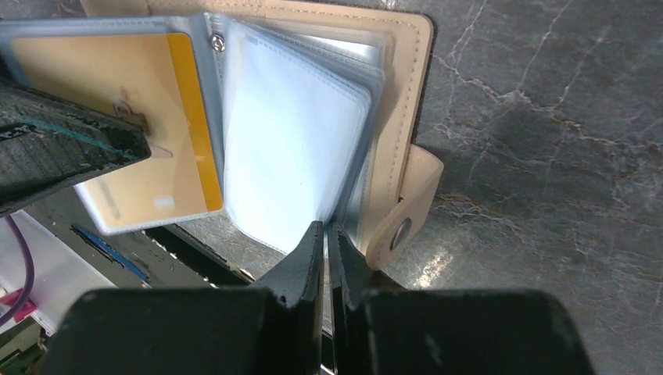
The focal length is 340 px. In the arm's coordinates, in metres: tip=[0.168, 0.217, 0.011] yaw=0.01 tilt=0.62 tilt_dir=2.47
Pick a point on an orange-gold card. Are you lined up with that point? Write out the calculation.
Orange-gold card: pixel (148, 101)
Where the gripper would land, going straight down: (334, 220)
Offset right in the picture ≈ -0.070 m
Offset up in the picture ≈ 0.053 m
Picture right, in the arm's axes = (cos(yaw), sin(yaw)) = (cos(0.01), sin(0.01)) = (1.000, 0.010)
Picture up, in the arm's axes = (-sin(yaw), cos(yaw)) = (-0.010, 1.000)
Move = offset right × picture right + offset up × picture up = -0.070 × (1.000, 0.010) + 0.053 × (-0.010, 1.000) = (-0.071, 0.052) m
Target = tip + move = (0.168, 0.217) + (-0.071, 0.052) = (0.097, 0.269) m
Distance to move = √((-0.071)² + 0.052²) = 0.088 m
Lined up (within 0.02 m)? 0.088 ≥ 0.02, so no
